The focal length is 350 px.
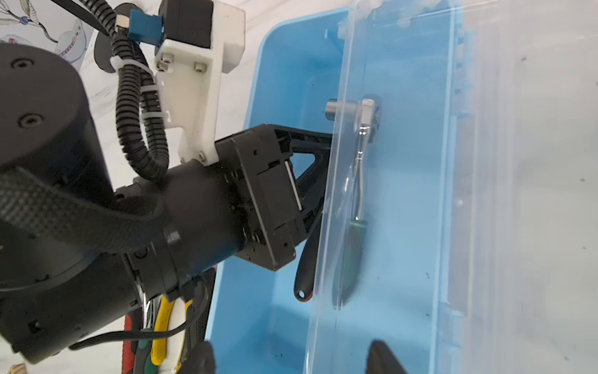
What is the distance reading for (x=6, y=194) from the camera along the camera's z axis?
3.37 inches

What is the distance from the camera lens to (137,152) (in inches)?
6.18

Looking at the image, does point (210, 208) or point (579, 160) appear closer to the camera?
point (210, 208)

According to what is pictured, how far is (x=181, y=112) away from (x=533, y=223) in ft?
0.751

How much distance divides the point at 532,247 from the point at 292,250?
161 mm

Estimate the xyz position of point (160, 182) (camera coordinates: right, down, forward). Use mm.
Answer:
(-70, -2, 174)

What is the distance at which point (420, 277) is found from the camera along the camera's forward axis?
0.841 feet

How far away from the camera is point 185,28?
0.183 m

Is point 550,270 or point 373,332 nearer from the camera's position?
point 550,270

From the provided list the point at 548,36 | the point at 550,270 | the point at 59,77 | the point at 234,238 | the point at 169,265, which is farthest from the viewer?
the point at 548,36

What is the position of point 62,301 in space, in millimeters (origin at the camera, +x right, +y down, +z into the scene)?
(-95, 43, 140)

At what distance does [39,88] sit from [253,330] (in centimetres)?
23.5

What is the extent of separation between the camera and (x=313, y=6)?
365mm

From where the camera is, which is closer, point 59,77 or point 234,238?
point 59,77

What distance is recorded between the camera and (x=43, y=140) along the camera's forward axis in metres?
0.093

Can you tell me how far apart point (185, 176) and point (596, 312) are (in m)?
0.240

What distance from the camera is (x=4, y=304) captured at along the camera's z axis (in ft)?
0.422

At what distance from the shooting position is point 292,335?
0.971 ft

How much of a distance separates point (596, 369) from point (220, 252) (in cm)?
21.5

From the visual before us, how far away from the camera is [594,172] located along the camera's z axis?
8.75 inches

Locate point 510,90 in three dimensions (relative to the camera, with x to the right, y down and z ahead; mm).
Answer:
(151, -66, 254)

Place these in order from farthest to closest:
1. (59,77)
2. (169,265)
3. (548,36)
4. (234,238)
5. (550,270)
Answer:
1. (548,36)
2. (550,270)
3. (234,238)
4. (169,265)
5. (59,77)

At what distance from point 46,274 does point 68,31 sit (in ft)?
2.286
